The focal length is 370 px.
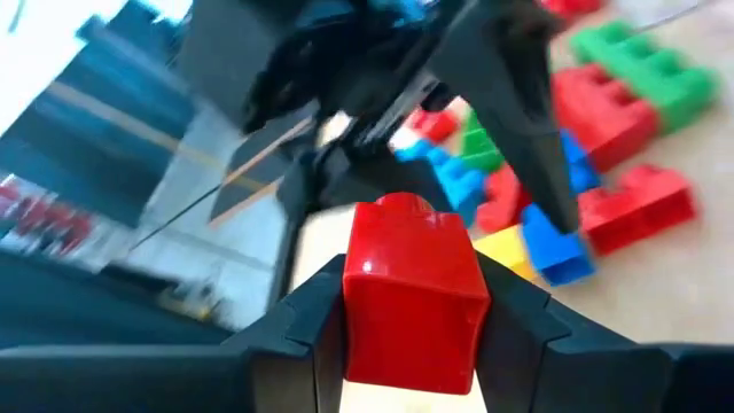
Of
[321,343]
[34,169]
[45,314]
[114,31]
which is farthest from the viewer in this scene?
[114,31]

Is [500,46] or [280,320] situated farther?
[500,46]

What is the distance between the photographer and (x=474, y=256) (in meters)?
0.091

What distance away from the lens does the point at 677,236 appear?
0.774 ft

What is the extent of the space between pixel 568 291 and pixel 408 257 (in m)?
0.227

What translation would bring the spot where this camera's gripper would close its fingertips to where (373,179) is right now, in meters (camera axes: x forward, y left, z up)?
(0.067, 0.009, 0.034)

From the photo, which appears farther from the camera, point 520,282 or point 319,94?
point 319,94

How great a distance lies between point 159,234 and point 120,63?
1855 millimetres

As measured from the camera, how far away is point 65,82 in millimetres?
3517

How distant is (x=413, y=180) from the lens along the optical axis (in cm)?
19.0

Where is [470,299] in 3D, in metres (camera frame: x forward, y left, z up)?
(0.077, -0.021, -0.019)

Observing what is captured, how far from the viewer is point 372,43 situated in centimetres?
14.8

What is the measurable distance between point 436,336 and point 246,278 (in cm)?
260.4

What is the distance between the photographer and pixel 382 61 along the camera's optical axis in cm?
15.1

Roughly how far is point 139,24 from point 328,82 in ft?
15.188

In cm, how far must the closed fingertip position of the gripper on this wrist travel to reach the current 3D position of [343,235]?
36.9

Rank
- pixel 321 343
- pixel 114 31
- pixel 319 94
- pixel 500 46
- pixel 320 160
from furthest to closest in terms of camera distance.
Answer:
pixel 114 31, pixel 320 160, pixel 319 94, pixel 500 46, pixel 321 343

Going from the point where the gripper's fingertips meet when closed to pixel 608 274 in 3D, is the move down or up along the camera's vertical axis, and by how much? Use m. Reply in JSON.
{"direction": "down", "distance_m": 0.025}

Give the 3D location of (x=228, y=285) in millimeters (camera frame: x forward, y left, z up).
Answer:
(2627, 1001, -528)

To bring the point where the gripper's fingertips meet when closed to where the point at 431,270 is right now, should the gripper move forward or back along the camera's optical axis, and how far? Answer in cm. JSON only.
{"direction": "back", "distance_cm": 2.8}

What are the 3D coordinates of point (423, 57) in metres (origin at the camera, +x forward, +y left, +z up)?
(0.148, -0.021, 0.061)

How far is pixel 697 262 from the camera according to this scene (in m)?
0.222

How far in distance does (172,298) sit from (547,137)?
132.66 inches

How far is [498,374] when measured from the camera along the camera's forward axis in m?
0.078

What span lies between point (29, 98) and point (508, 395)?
4646 millimetres

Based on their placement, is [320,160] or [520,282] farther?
[320,160]

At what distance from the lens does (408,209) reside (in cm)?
10.8
